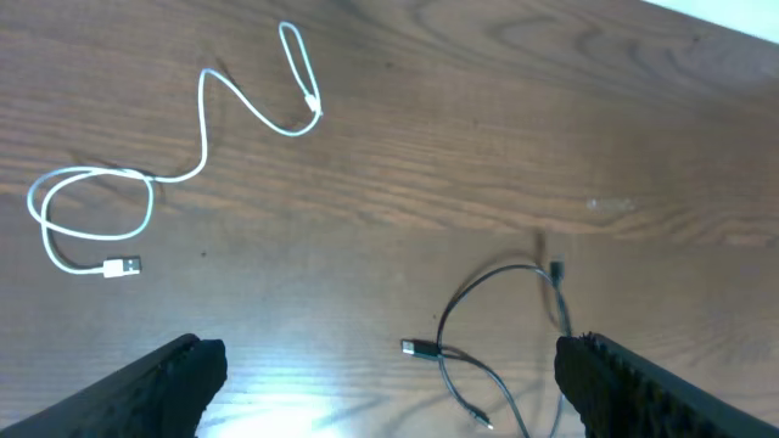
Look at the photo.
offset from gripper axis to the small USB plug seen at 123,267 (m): left: 0.235, then down: 0.116
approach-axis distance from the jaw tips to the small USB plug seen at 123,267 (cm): 21.7
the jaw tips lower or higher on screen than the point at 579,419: higher
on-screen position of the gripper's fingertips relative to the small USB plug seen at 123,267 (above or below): below
